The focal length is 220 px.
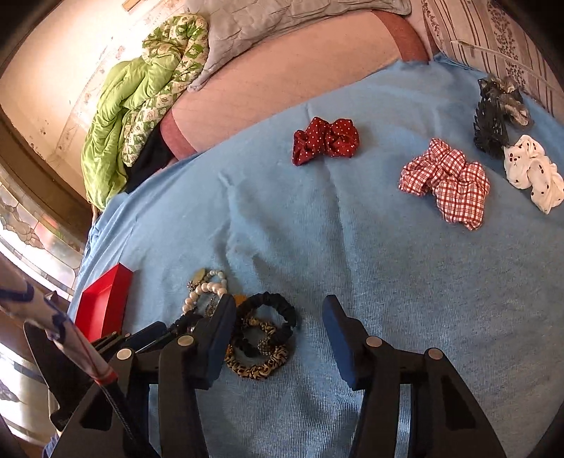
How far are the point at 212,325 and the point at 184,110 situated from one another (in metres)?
0.607

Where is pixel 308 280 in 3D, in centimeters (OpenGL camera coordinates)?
(2.6, -3.2, -17.9)

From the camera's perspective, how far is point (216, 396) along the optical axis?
0.149m

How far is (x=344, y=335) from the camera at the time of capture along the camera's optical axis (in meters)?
0.079

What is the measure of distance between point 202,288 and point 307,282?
118 millimetres

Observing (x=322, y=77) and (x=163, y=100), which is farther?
(x=163, y=100)

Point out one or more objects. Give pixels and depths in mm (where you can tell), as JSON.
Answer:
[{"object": "red tray", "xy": [106, 299]}, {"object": "blue-covered bed", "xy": [405, 282], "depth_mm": 137}]

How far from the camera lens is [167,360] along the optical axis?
6.2 cm

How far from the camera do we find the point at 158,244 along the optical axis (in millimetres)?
350

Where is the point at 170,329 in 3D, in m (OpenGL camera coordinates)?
(-0.115, -0.092, -0.196)

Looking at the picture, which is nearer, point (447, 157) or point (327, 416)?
point (327, 416)

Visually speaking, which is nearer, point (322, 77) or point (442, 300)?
point (442, 300)

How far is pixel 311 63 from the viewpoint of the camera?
1.239ft

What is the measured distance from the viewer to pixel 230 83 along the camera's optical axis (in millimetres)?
427

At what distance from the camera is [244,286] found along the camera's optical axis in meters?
0.209

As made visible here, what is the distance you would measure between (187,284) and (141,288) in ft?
0.433

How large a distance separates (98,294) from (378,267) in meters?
0.579

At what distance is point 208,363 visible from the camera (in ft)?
0.216
